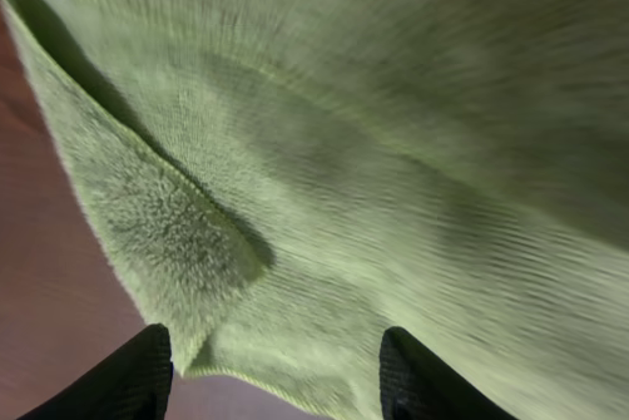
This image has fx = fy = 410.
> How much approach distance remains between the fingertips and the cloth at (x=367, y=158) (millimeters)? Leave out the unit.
45
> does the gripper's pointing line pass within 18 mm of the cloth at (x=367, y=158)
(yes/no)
No.
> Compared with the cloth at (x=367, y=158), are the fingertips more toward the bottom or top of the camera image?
Bottom.
